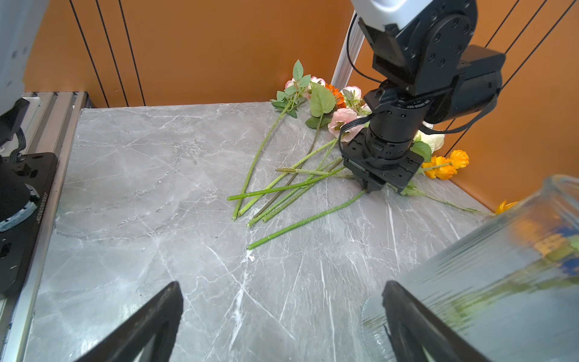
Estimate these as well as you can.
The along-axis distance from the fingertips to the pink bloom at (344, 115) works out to 382 millimetres.
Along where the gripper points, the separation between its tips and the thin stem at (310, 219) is 186 millimetres.
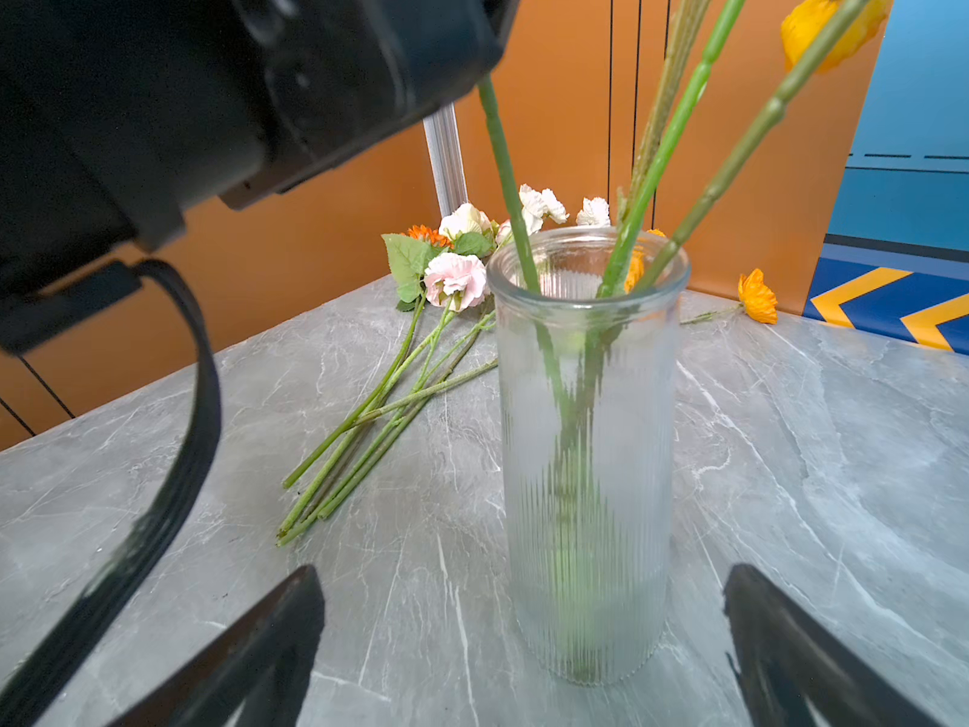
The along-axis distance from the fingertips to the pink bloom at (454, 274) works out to 411 millimetres.
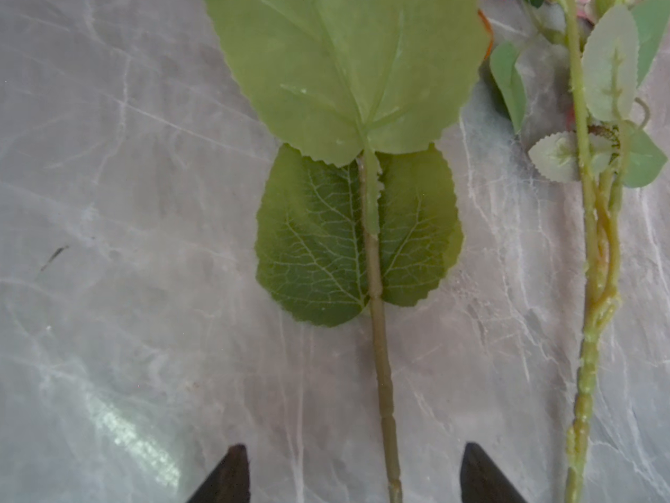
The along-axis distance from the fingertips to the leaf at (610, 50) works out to 93 millimetres.
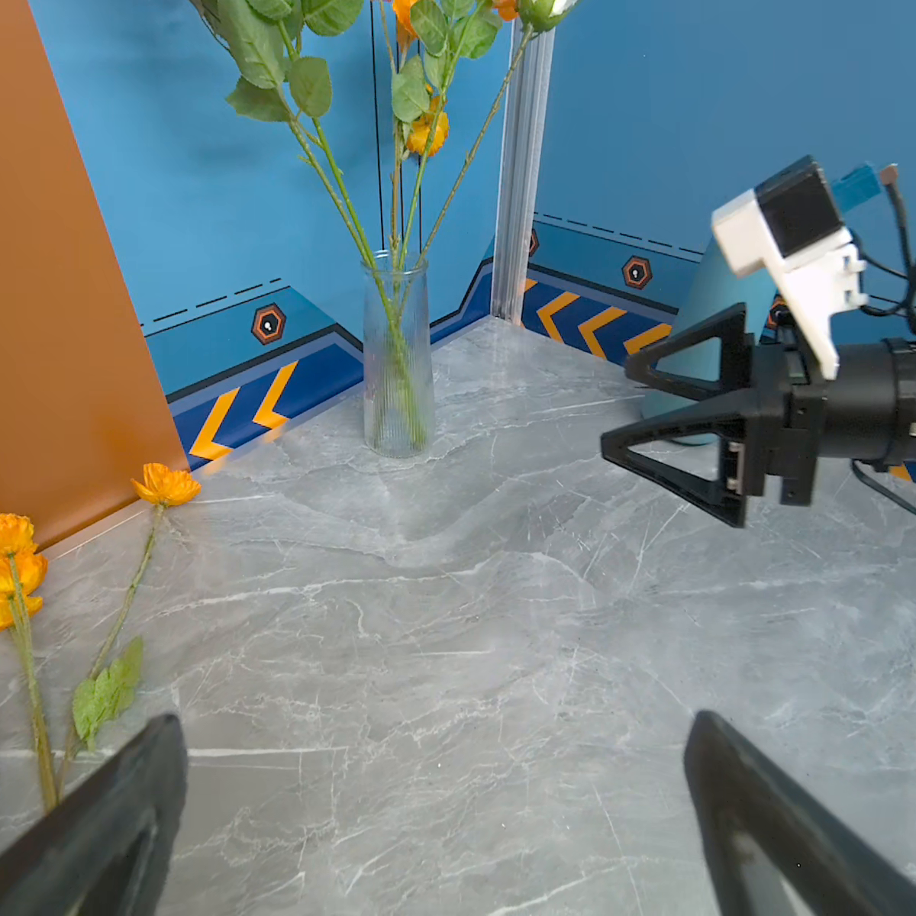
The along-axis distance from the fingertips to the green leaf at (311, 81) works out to 376 millimetres.
